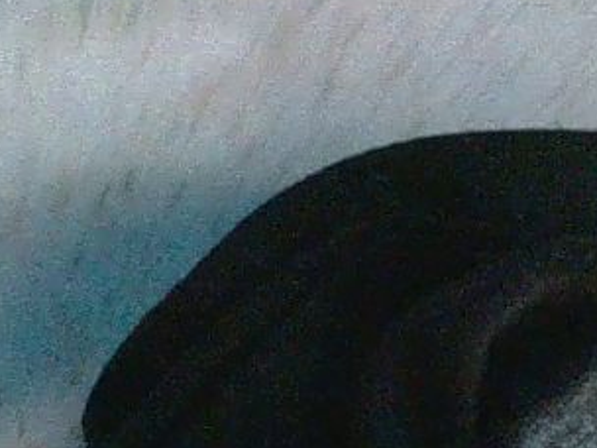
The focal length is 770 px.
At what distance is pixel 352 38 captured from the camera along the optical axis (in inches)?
5.77

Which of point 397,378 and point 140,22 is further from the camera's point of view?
point 140,22

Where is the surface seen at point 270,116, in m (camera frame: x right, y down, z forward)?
(-0.004, -0.018, 0.137)

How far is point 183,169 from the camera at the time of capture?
0.127 meters

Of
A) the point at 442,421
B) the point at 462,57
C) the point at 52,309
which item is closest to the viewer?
the point at 442,421

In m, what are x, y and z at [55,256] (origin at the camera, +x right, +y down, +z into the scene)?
(-0.034, 0.005, 0.116)

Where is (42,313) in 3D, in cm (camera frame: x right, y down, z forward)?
(-3.6, 1.3, 11.5)

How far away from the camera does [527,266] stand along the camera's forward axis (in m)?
0.087

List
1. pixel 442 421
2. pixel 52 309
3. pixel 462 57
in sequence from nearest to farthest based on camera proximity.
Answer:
pixel 442 421, pixel 52 309, pixel 462 57

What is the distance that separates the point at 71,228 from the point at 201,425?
1.70 inches

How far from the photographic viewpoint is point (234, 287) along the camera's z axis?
0.096 m

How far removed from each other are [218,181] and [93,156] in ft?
0.068

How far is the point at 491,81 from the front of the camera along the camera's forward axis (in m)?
0.169

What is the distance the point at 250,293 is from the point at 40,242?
0.120ft

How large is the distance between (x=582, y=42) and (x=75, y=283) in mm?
137

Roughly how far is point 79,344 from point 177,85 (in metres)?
0.043

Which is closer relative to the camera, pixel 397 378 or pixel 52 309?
pixel 397 378

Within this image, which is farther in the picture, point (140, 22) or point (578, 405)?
point (140, 22)

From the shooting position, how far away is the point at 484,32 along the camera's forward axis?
168mm

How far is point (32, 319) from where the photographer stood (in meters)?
0.114

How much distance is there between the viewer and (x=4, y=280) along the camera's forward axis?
112 millimetres

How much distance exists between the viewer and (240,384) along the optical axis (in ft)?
0.286

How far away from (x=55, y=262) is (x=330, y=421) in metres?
0.051
